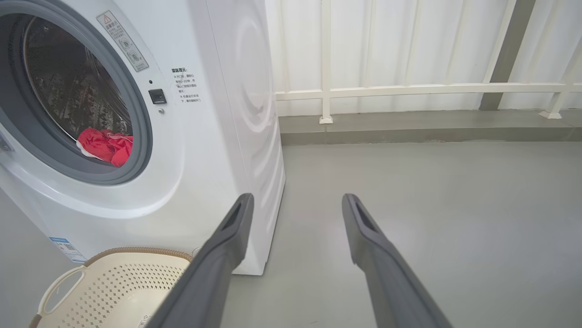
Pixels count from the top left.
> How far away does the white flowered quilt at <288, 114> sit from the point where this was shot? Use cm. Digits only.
No white flowered quilt in this image
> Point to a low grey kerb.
<432, 129>
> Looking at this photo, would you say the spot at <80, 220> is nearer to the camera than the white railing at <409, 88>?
Yes
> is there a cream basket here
Yes
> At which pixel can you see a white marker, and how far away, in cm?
Not in view
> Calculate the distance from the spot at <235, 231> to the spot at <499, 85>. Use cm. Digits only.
157.3
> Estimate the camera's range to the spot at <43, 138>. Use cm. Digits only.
45.2
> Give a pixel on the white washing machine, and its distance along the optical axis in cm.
<218, 136>, 34.9 cm
